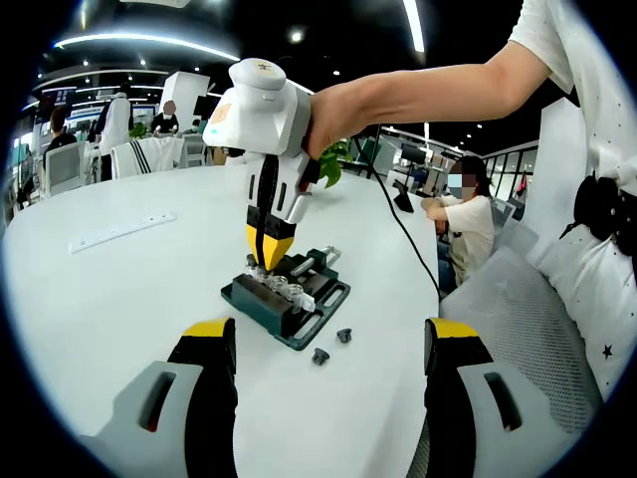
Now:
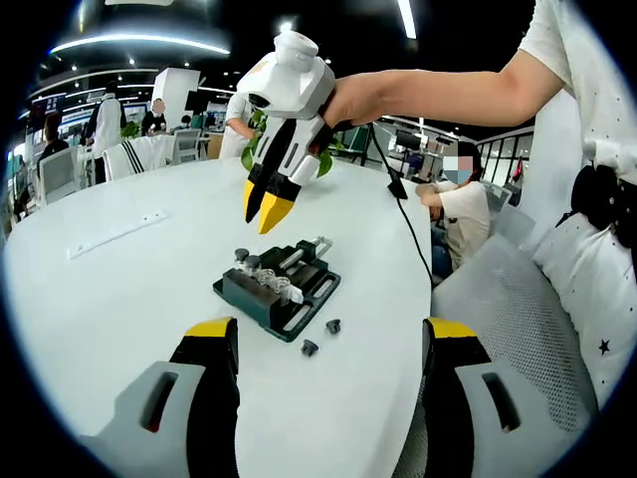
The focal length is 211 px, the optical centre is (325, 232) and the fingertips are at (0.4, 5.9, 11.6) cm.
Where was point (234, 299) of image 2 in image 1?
[243, 305]
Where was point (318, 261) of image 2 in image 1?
[329, 270]
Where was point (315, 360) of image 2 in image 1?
[324, 368]
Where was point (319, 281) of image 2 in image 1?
[330, 290]
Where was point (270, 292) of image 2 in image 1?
[281, 299]
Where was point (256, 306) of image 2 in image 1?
[267, 313]
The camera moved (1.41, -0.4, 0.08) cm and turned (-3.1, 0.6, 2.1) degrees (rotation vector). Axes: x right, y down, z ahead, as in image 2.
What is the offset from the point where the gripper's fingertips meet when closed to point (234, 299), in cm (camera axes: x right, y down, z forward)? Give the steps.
Same point in image 1: (243, 305)
Lens distortion: too large to triangulate
Estimated depth ≈ 23.5 cm
Right of the camera ≈ -11.4 cm
Down from the camera ≈ 8.3 cm
Offset = (right, down, depth) - fingertips = (-11.4, 8.3, 23.5) - (0.4, 5.9, 11.6) = (-11.8, 2.4, 11.9) cm
Between the fingers? no
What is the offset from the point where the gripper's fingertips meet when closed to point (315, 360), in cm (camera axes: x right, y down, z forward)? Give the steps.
Same point in image 1: (324, 368)
Lens distortion: too large to triangulate
Estimated depth ≈ 20.0 cm
Right of the camera ≈ -1.2 cm
Down from the camera ≈ 14.0 cm
Offset = (right, down, depth) - fingertips = (-1.2, 14.0, 20.0) - (0.4, 5.9, 11.6) = (-1.6, 8.1, 8.4) cm
Between the fingers? no
